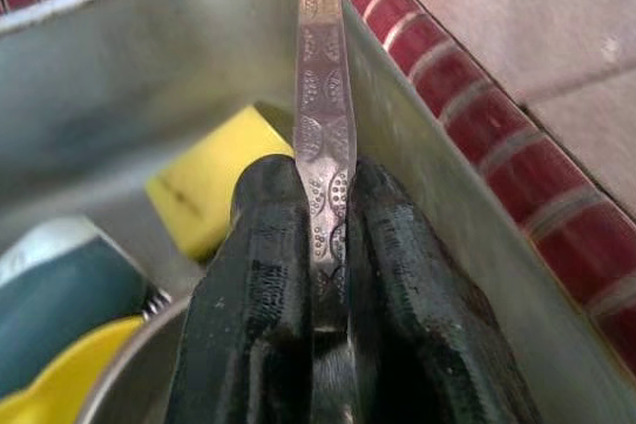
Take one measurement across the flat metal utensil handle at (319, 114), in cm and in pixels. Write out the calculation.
Physical span ≈ 1.2 cm
Opposite edges: (296, 114), (353, 114)
Span in the image = 353 - 296 = 57 px
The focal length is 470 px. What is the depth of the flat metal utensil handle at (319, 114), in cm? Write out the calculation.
Depth = focal length * physical span / span in the image = 470 * 1.2 / 57 = 9.9 cm
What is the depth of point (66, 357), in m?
0.207
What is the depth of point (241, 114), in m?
0.318
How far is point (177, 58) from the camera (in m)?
0.286
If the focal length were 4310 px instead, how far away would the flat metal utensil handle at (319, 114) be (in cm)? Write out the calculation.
Depth = focal length * physical span / span in the image = 4310 * 1.2 / 57 = 90.7 cm
